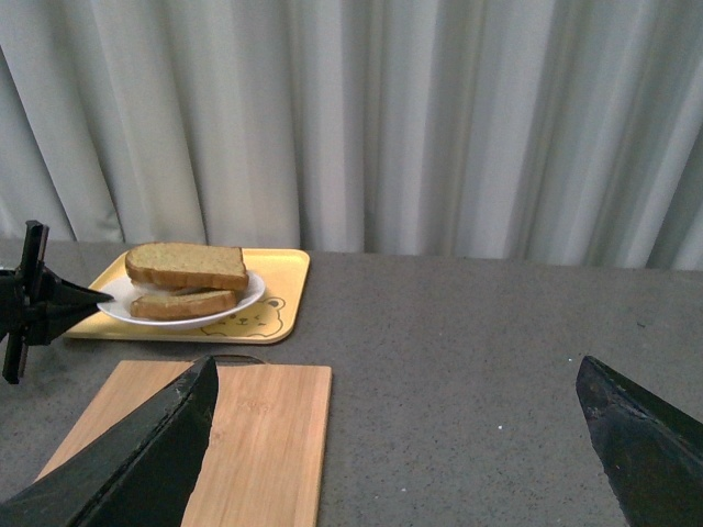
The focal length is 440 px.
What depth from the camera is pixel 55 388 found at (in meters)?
0.47

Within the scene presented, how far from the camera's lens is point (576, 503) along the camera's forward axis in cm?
36.1

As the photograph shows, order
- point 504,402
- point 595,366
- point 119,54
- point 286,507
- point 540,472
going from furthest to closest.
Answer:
point 119,54 → point 504,402 → point 540,472 → point 286,507 → point 595,366

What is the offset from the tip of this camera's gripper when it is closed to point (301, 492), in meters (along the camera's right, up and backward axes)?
(-0.048, -0.157, -0.248)

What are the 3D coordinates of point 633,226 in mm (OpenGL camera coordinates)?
(447, 67, -689)

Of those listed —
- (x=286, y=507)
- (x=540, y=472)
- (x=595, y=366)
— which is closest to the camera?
(x=595, y=366)

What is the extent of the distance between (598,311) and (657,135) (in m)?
0.27

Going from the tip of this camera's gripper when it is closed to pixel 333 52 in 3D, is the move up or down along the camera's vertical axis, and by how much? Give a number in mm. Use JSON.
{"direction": "up", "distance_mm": 316}

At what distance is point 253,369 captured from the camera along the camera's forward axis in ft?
1.58

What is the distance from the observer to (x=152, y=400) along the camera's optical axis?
0.268ft

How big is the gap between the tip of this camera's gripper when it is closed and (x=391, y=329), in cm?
46.4

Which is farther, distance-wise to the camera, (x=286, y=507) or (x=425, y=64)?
(x=425, y=64)

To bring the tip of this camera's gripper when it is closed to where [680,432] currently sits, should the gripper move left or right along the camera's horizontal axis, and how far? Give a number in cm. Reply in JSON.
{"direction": "right", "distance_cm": 4.8}

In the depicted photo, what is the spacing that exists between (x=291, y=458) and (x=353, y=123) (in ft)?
1.52

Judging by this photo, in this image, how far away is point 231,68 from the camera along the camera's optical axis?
0.59 m

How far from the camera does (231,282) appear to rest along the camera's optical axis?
20.52 inches

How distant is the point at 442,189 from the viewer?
70.7 centimetres

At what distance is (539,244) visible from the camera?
74.0 cm

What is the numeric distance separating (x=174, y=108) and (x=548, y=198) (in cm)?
59.3

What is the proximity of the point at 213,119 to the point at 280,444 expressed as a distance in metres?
0.47

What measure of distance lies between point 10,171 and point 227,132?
1.237 feet

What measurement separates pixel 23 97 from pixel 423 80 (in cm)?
57.0

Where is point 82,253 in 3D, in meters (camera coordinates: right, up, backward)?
(-0.458, 0.027, -0.740)

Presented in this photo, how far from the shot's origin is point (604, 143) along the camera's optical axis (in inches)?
24.33

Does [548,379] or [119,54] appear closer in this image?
[548,379]

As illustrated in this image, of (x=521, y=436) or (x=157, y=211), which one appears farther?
(x=157, y=211)

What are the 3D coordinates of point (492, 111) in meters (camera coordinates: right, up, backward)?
(0.206, 0.230, -0.636)
